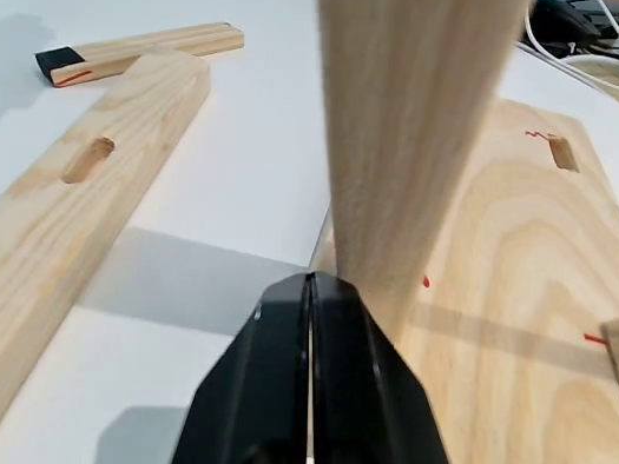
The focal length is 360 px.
estimated depth of the seat board @ (525,226): 16.9 centimeters
